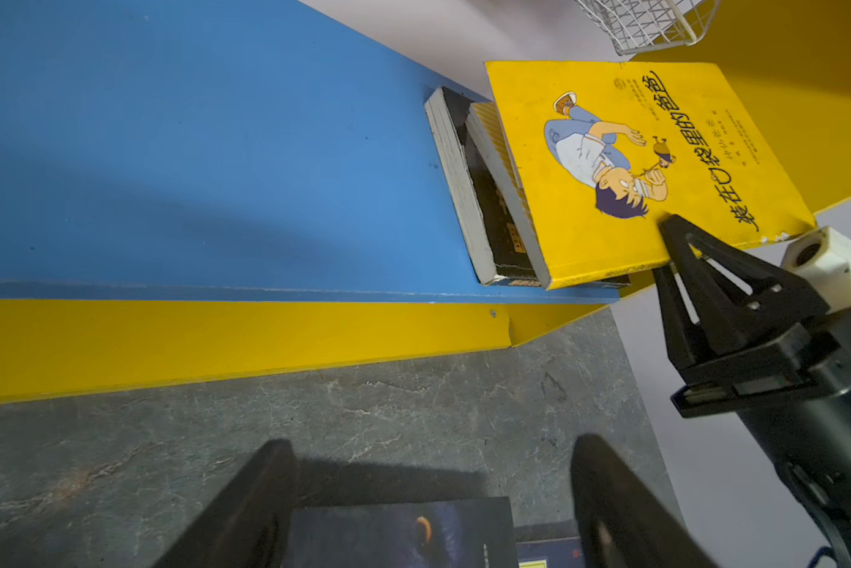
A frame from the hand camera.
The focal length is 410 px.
**Suppose a robot labels objects in order along a horizontal pass, and the black book at pixel (436, 551) gets a later label than the yellow book at pixel (632, 143). Did it start at the right or left?**
right

**Facing the lens head-on, would the yellow book at pixel (632, 143) be off to your right or left?**
left

